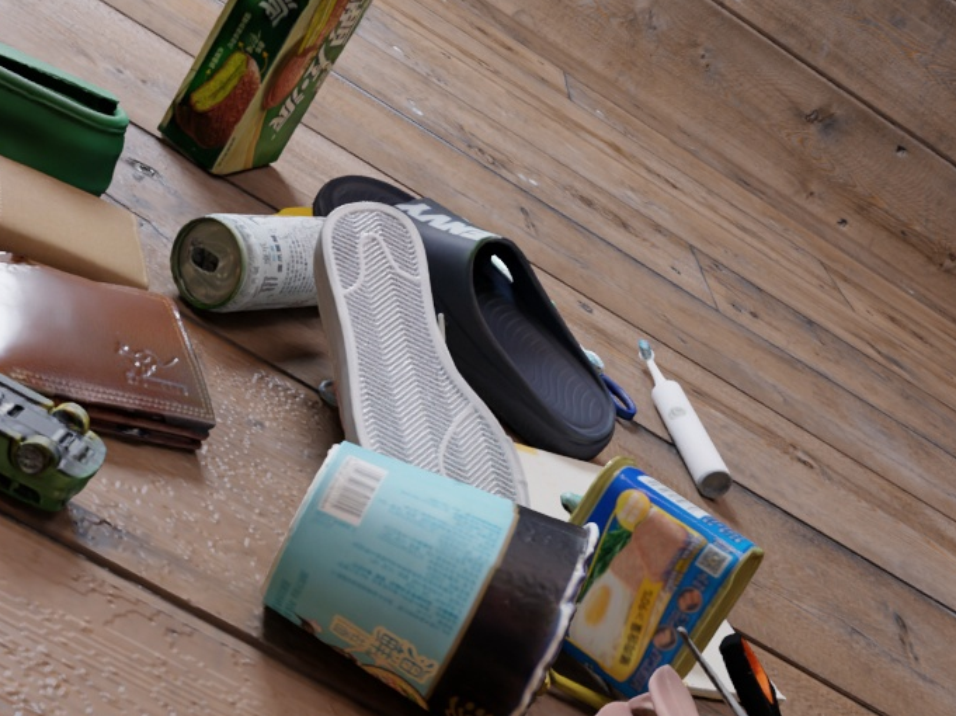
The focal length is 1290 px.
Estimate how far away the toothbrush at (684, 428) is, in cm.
106.5
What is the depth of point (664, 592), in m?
0.619
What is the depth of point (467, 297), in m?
0.848
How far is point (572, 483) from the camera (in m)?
0.778
